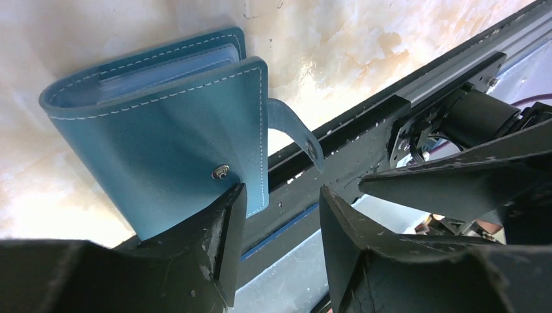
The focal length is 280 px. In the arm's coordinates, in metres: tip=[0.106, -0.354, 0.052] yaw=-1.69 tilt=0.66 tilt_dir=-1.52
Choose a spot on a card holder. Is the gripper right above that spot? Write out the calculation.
Card holder: pixel (161, 115)
Going straight down, the gripper lands at: (265, 177)
Error right in the image ≈ -0.041 m
Error up in the image ≈ 0.060 m
Image right, in the arm's axes = (cos(yaw), sin(yaw)) = (cos(-1.69), sin(-1.69)) = (-0.119, -0.993)
Image up, in the arm's axes = (-sin(yaw), cos(yaw)) = (0.993, -0.119)
Move = error right × image right + error up × image up = -0.041 × (-0.119, -0.993) + 0.060 × (0.993, -0.119) = (0.064, 0.034) m
New position = tip + move = (0.106, -0.354) + (0.064, 0.034) = (0.170, -0.320) m
Length of the move = √(0.064² + 0.034²) = 0.072 m
Lined up (within 0.02 m)? 0.072 ≥ 0.02, so no
